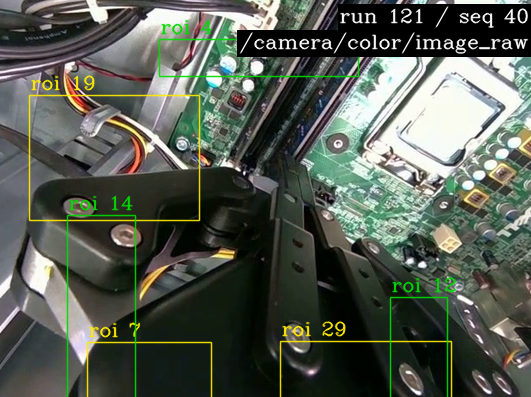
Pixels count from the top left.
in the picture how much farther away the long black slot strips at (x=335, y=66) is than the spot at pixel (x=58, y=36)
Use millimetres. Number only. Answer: 47
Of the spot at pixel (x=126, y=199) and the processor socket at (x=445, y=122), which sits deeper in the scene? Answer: processor socket at (x=445, y=122)
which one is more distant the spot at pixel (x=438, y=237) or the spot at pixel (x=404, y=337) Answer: spot at pixel (x=438, y=237)
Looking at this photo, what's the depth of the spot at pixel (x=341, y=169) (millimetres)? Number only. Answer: 189
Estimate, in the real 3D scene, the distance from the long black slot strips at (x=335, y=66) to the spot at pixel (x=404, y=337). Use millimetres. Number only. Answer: 121
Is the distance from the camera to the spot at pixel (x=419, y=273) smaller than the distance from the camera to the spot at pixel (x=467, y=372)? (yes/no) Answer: no
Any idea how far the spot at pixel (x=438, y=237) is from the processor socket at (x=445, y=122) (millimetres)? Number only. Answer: 73
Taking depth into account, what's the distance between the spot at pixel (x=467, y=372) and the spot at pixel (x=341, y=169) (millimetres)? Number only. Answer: 122
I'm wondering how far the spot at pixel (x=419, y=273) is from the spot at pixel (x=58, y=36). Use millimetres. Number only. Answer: 236
